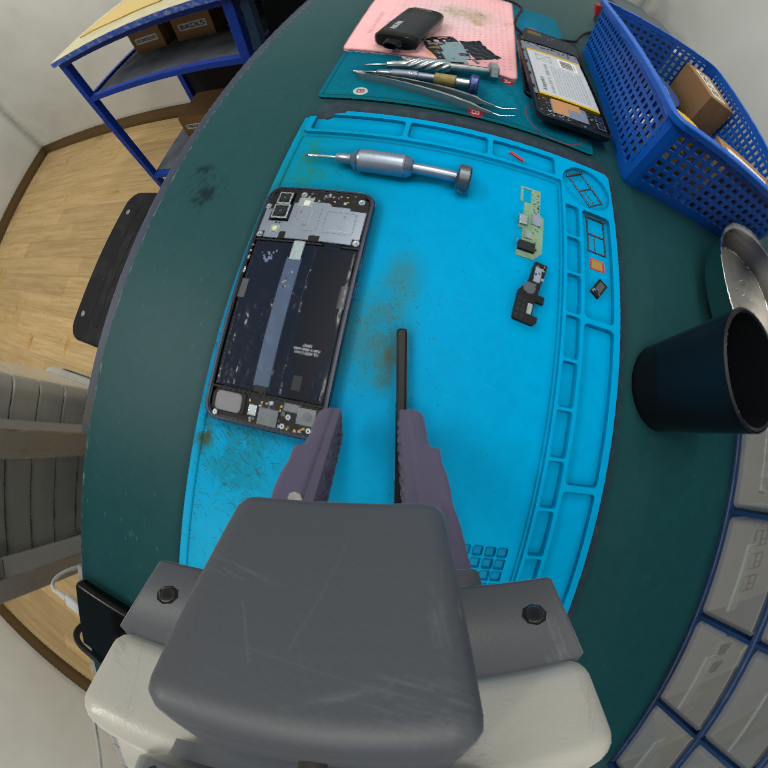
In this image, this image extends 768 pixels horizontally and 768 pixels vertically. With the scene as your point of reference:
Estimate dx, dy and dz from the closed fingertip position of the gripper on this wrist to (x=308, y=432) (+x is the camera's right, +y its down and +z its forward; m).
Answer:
(-0.034, 0.006, 0.013)

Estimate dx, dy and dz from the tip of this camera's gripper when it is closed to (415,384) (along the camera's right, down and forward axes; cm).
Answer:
(2.4, -1.9, 2.3)

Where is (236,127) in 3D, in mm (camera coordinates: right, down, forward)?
(-127, -221, 224)

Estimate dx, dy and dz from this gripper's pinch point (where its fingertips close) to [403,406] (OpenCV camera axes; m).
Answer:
(0.017, -0.008, 0.017)

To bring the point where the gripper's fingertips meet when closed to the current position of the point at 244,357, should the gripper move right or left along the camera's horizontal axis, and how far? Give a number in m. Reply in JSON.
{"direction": "left", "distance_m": 0.073}

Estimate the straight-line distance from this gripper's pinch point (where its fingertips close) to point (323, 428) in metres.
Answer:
0.03

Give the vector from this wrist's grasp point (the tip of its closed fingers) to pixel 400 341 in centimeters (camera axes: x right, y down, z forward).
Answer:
(1.6, -4.3, 2.1)

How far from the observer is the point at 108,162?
1104 mm

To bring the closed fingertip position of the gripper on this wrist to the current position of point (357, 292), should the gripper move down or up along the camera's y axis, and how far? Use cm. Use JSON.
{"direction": "up", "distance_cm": 7.3}

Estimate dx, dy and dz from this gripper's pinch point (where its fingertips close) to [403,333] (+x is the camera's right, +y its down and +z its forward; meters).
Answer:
(0.017, -0.047, 0.022)

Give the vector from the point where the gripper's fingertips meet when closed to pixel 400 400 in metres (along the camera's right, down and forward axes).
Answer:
(0.015, -0.011, 0.017)

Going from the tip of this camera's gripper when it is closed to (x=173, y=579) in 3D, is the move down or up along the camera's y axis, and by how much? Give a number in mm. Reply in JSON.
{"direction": "down", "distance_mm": 19}

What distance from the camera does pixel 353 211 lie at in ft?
0.65

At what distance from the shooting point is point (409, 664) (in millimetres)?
24

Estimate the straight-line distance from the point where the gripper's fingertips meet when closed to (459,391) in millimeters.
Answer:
56

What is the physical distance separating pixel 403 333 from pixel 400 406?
0.04m

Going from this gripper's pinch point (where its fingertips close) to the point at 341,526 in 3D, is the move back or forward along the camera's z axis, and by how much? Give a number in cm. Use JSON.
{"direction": "back", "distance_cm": 12.4}

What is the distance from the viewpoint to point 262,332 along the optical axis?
0.19 metres
